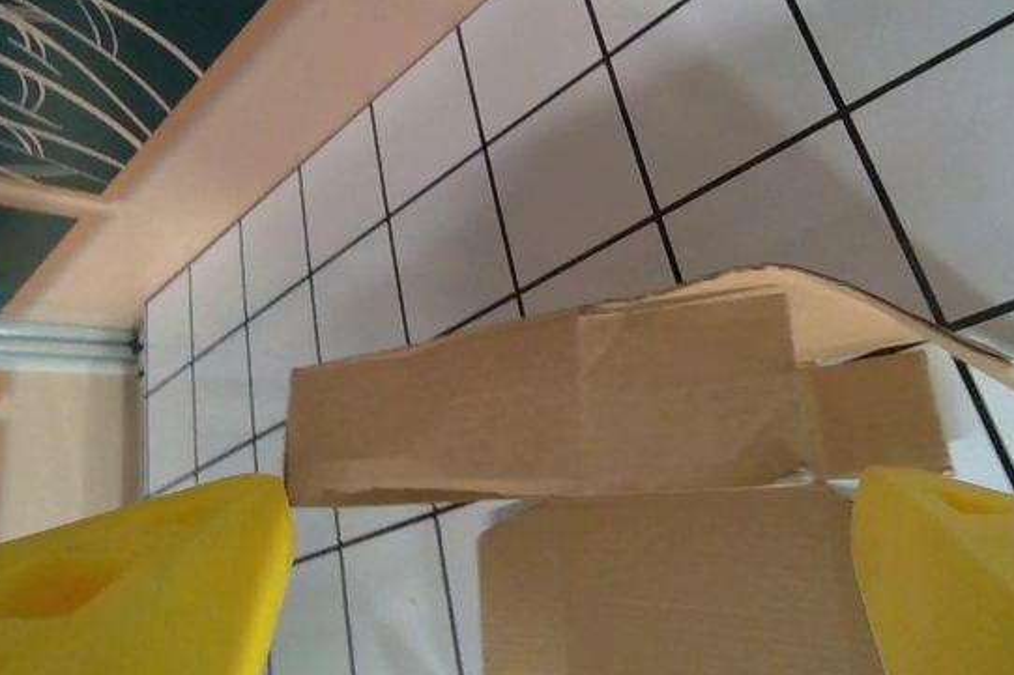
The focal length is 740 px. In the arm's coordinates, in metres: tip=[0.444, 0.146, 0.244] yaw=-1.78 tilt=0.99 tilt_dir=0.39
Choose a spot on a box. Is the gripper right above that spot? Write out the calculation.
Box: at (592, 401)
Where the gripper would land: (996, 476)
Error right in the image ≈ -0.057 m
Error up in the image ≈ 0.022 m
Image right, in the arm's axes = (cos(yaw), sin(yaw)) = (cos(-1.78), sin(-1.78)) = (-0.208, -0.978)
Image up, in the arm's axes = (-sin(yaw), cos(yaw)) = (0.978, -0.208)
Move = error right · image right + error up · image up = -0.057 · (-0.208, -0.978) + 0.022 · (0.978, -0.208) = (0.033, 0.051) m
New position = tip + move = (0.444, 0.146) + (0.033, 0.051) = (0.477, 0.197) m
Distance to move = √(0.033² + 0.051²) = 0.061 m
Lined up (within 0.02 m)? 0.061 ≥ 0.02, so no
